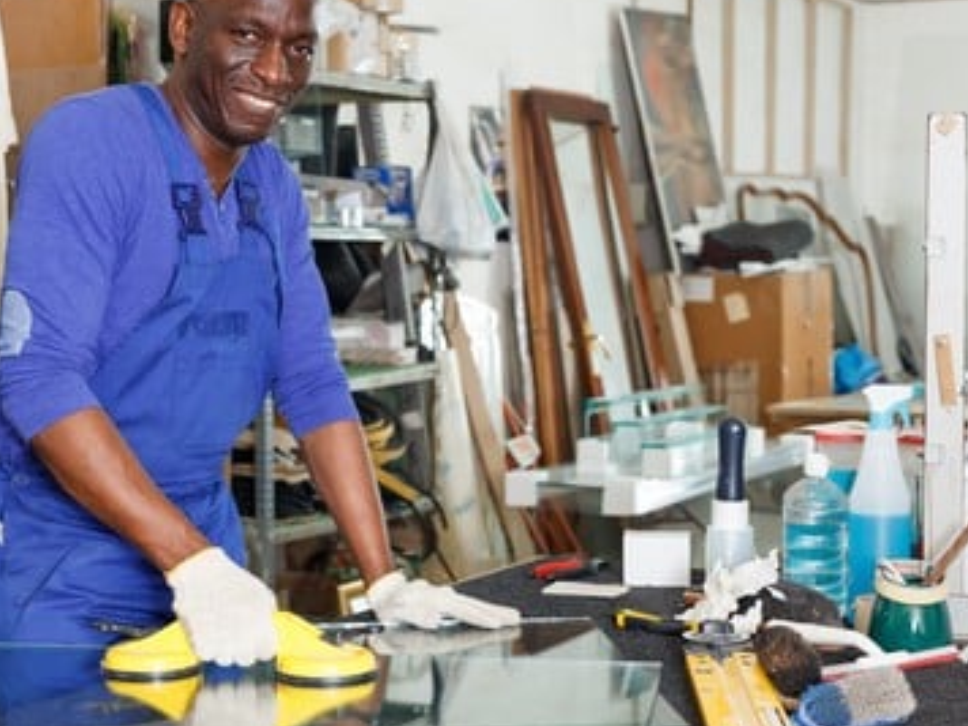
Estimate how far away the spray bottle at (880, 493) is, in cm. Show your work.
Opposite edges: (871, 385), (871, 593)
Physical size ≈ 27.4 cm
Size in pixels = 593 - 385 = 208 px
Focal length ≈ 1640 px
Distance from the camera = focal length × physical size / size in pixels = 1640 × 27.4 / 208 = 216.0 cm
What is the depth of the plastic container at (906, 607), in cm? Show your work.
Opposite edges: (906, 564), (907, 652)
Physical size ≈ 10.3 cm
Size in pixels = √((907 - 906)² + (652 - 564)²) = 88 px
Distance from the camera = focal length × physical size / size in pixels = 1640 × 10.3 / 88 = 192.0 cm
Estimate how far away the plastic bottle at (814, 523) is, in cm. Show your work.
Opposite edges: (813, 451), (844, 616)
Physical size ≈ 22.8 cm
Size in pixels = √((844 - 813)² + (616 - 451)²) = 168 px
Distance from the camera = focal length × physical size / size in pixels = 1640 × 22.8 / 168 = 222.6 cm
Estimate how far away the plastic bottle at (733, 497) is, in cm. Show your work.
Opposite edges: (730, 416), (730, 569)
Physical size ≈ 18.9 cm
Size in pixels = 569 - 416 = 153 px
Distance from the camera = focal length × physical size / size in pixels = 1640 × 18.9 / 153 = 202.6 cm
